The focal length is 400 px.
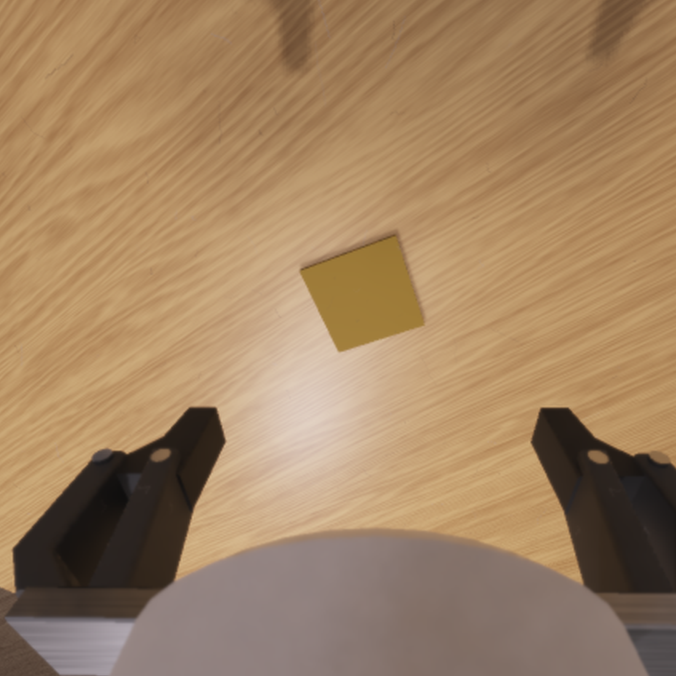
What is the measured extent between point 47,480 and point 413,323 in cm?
29.2

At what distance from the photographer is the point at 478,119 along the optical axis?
0.170 m

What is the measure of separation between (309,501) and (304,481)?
0.022 meters

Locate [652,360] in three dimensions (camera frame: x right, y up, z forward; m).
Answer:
(0.187, -0.014, 0.218)

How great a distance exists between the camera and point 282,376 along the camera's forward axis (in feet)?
0.794

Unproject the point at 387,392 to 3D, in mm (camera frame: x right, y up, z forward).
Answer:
(32, -35, 243)

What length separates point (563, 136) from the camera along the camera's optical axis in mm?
170

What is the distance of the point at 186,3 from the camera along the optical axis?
6.41 inches

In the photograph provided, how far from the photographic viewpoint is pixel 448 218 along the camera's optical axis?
19.0 cm

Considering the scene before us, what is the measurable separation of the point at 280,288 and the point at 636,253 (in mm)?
182

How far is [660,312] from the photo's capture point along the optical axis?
0.204 meters

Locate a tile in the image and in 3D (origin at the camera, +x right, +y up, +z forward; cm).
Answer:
[365,294], at (1.5, 2.1, 20.9)

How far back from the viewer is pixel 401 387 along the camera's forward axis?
240 mm

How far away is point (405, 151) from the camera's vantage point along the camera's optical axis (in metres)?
0.179

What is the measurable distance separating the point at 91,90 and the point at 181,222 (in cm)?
5.7
